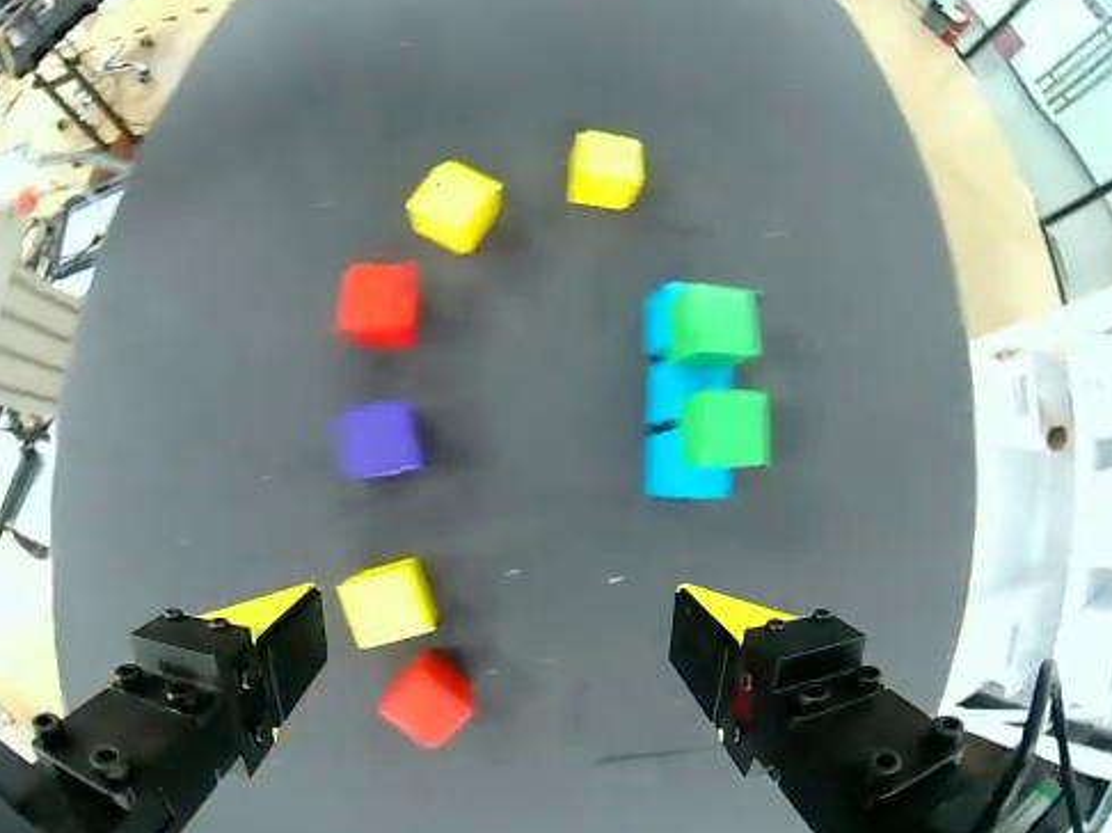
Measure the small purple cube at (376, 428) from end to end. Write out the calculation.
Physical size ≈ 3.1 cm
Endpoints: (372, 403), (384, 475)
Apparent size = √((384 - 372)² + (475 - 403)²) = 73 px
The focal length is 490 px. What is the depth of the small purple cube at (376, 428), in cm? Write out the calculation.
Distance from the camera = focal length · physical size / apparent size = 490 · 3.1 / 73 = 20.8 cm
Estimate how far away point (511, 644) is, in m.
0.219
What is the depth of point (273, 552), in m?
0.214
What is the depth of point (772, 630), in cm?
7.0
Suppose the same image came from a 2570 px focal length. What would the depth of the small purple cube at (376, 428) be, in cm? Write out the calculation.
Distance from the camera = focal length · physical size / apparent size = 2570 · 3.1 / 73 = 109.1 cm
